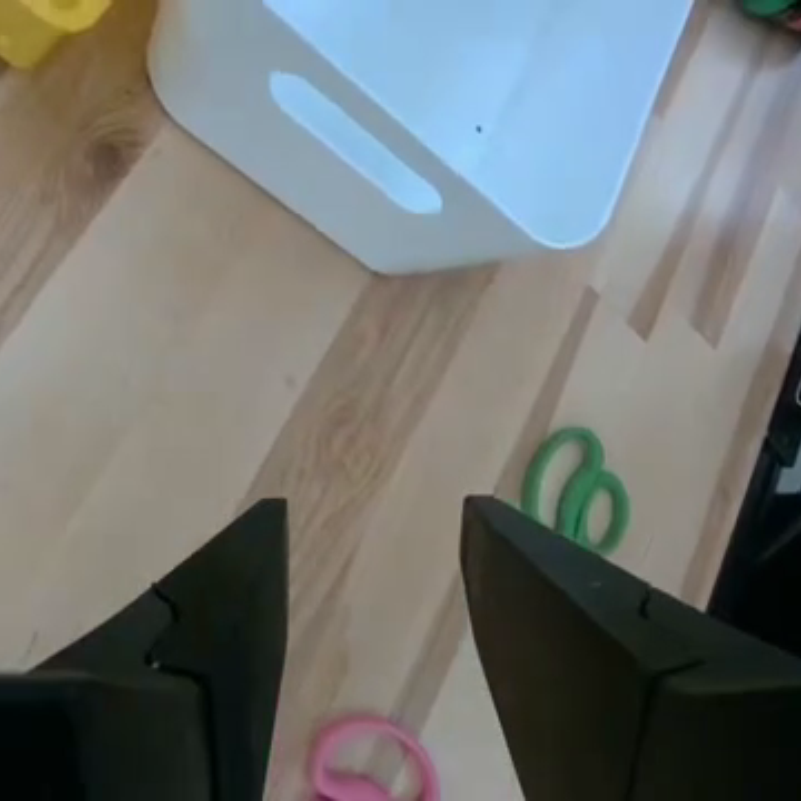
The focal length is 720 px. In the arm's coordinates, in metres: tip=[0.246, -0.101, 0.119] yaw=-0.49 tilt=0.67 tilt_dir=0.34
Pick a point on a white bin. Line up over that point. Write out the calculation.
White bin: pixel (506, 90)
Where the gripper would land: (157, 516)
Error right in the picture: about 0.137 m
Error up in the picture: about 0.173 m
Picture right, in the arm's axes = (cos(yaw), sin(yaw)) = (cos(-0.49), sin(-0.49)) = (0.882, -0.471)
Picture up, in the arm's axes = (-sin(yaw), cos(yaw)) = (0.471, 0.882)
Move = error right * picture right + error up * picture up = 0.137 * (0.882, -0.471) + 0.173 * (0.471, 0.882) = (0.202, 0.088) m
Goal = tip + move = (0.246, -0.101) + (0.202, 0.088) = (0.448, -0.013) m
Distance to move = sqrt(0.202^2 + 0.088^2) = 0.220 m
Already lined up (within 0.02 m)? 0.220 >= 0.02, so no
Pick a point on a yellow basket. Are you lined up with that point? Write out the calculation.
Yellow basket: pixel (16, 36)
Where the gripper would land: (157, 516)
Error right in the picture: about -0.050 m
Error up in the picture: about 0.126 m
Picture right, in the arm's axes = (cos(yaw), sin(yaw)) = (cos(-0.49), sin(-0.49)) = (0.882, -0.471)
Picture up, in the arm's axes = (-sin(yaw), cos(yaw)) = (0.471, 0.882)
Move = error right * picture right + error up * picture up = -0.050 * (0.882, -0.471) + 0.126 * (0.471, 0.882) = (0.015, 0.135) m
Goal = tip + move = (0.246, -0.101) + (0.015, 0.135) = (0.261, 0.034) m
Distance to move = sqrt(0.015^2 + 0.135^2) = 0.136 m
Lined up (within 0.02 m)? 0.136 >= 0.02, so no
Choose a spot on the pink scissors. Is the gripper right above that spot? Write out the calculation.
Pink scissors: pixel (357, 730)
Where the gripper would land: (157, 516)
Error right in the picture: about 0.073 m
Error up in the picture: about -0.075 m
Picture right, in the arm's axes = (cos(yaw), sin(yaw)) = (cos(-0.49), sin(-0.49)) = (0.882, -0.471)
Picture up, in the arm's axes = (-sin(yaw), cos(yaw)) = (0.471, 0.882)
Move = error right * picture right + error up * picture up = 0.073 * (0.882, -0.471) + (-0.075) * (0.471, 0.882) = (0.029, -0.101) m
Goal = tip + move = (0.246, -0.101) + (0.029, -0.101) = (0.275, -0.202) m
Distance to move = sqrt(0.029^2 + (-0.101)^2) = 0.105 m
Lined up (within 0.02 m)? 0.105 >= 0.02, so no
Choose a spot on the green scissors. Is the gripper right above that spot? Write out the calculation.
Green scissors: pixel (590, 479)
Where the gripper would land: (157, 516)
Error right in the picture: about 0.183 m
Error up in the picture: about 0.014 m
Picture right, in the arm's axes = (cos(yaw), sin(yaw)) = (cos(-0.49), sin(-0.49)) = (0.882, -0.471)
Picture up, in the arm's axes = (-sin(yaw), cos(yaw)) = (0.471, 0.882)
Move = error right * picture right + error up * picture up = 0.183 * (0.882, -0.471) + 0.014 * (0.471, 0.882) = (0.168, -0.074) m
Goal = tip + move = (0.246, -0.101) + (0.168, -0.074) = (0.414, -0.175) m
Distance to move = sqrt(0.168^2 + (-0.074)^2) = 0.184 m
Lined up (within 0.02 m)? 0.184 >= 0.02, so no
